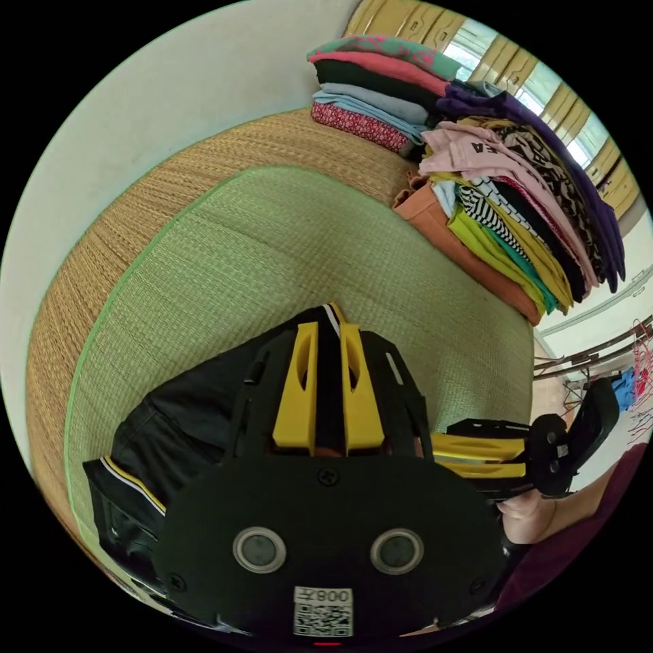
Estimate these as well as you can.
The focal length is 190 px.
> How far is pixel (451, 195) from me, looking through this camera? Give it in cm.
~30.0 cm
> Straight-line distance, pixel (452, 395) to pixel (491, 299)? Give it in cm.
~32.3 cm
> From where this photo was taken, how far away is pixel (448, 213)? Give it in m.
~0.329 m
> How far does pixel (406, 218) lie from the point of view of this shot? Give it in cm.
~39.2 cm
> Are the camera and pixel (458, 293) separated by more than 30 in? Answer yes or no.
no
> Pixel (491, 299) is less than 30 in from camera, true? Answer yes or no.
yes
